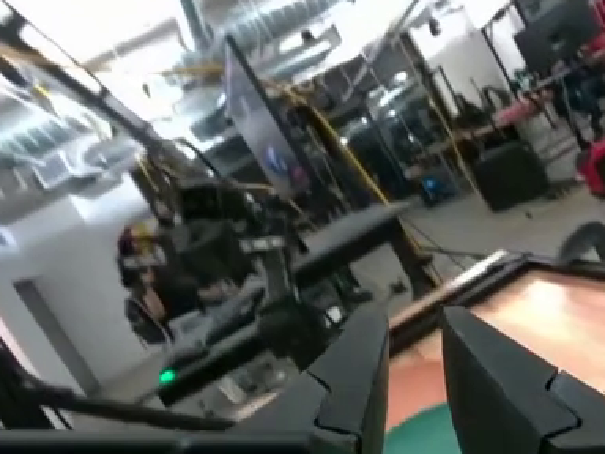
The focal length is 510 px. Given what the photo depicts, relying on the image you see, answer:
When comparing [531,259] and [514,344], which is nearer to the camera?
[514,344]

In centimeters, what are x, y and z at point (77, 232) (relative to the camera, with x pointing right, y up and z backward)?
(-203.4, -5.5, -501.2)

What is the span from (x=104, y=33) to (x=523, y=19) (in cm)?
379.5

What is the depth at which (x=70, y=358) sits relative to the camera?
4947 mm

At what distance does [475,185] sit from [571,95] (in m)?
1.132

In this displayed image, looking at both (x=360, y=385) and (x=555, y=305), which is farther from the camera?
(x=555, y=305)

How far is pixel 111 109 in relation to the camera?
4.507 m

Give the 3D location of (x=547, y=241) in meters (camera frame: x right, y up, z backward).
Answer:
(1.662, -0.100, -3.264)

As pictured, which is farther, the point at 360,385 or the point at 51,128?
the point at 51,128

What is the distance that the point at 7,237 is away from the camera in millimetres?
4886

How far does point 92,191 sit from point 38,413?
4.644 metres

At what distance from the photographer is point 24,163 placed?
4.815 m

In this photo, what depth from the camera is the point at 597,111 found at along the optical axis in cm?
409.1

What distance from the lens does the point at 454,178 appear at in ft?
17.394

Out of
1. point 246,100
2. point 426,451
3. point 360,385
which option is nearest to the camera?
point 360,385

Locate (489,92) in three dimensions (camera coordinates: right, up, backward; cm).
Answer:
(190.5, 137.5, -500.7)

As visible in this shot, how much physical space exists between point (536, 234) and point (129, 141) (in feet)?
12.289

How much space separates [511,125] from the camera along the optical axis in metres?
4.751

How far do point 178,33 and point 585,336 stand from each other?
4923 millimetres

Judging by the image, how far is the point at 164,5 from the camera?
443.6 cm

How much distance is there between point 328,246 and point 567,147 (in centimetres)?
417.3

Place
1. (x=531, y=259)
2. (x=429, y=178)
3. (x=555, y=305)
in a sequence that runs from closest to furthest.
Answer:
(x=555, y=305), (x=531, y=259), (x=429, y=178)

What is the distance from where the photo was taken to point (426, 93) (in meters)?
5.276
